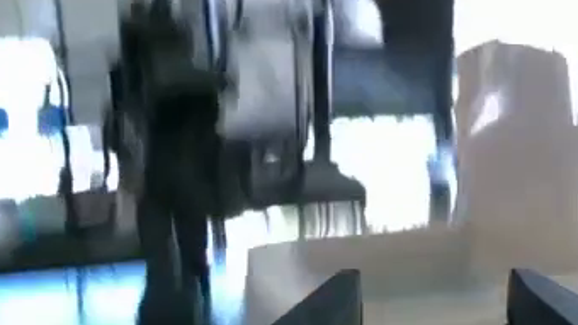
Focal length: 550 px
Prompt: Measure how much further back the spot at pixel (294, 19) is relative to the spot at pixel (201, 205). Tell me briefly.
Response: 2.63 m.

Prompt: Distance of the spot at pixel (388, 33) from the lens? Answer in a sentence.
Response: The depth is 3.15 m.

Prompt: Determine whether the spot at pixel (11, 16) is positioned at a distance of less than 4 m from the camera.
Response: Yes

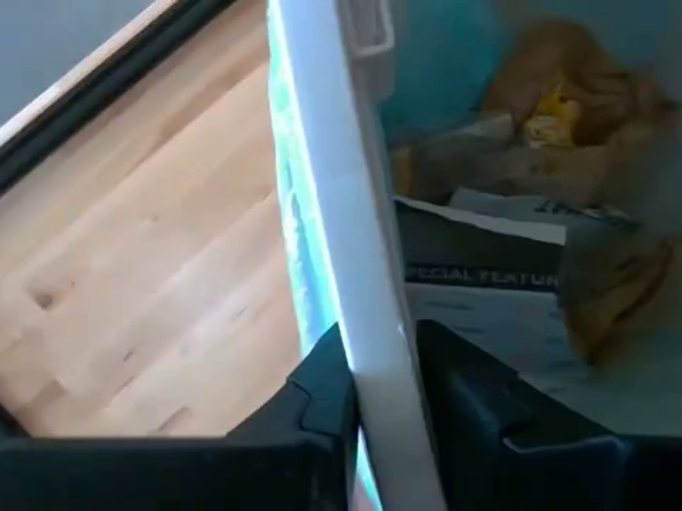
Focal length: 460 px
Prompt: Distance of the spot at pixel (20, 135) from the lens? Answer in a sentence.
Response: The depth is 0.36 m.

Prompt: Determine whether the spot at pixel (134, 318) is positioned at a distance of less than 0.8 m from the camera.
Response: Yes

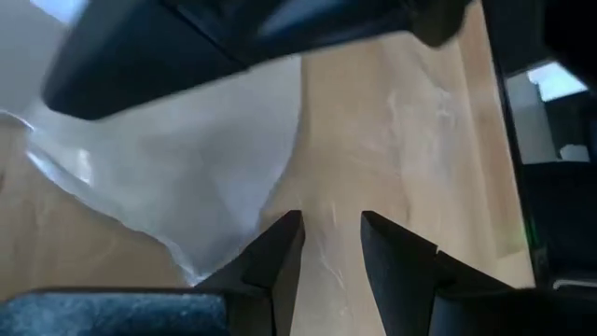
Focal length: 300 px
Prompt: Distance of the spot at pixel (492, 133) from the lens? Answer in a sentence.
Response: The depth is 0.21 m.

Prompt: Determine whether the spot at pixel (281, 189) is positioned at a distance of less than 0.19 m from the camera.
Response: Yes

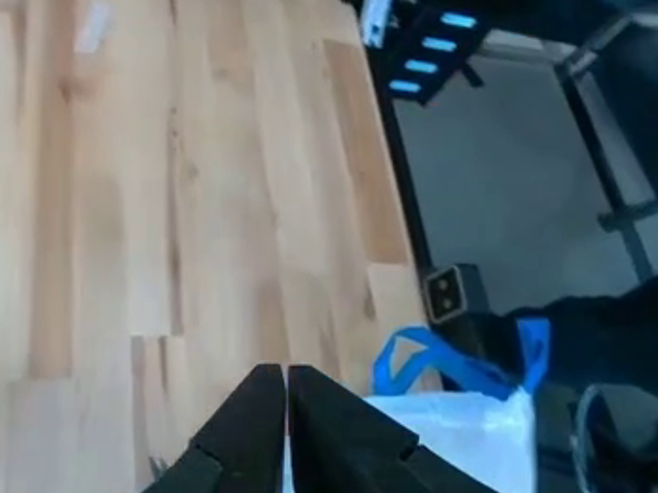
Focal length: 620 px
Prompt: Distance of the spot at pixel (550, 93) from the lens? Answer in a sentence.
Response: The depth is 2.29 m.

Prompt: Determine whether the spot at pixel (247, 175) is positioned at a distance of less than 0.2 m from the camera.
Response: No

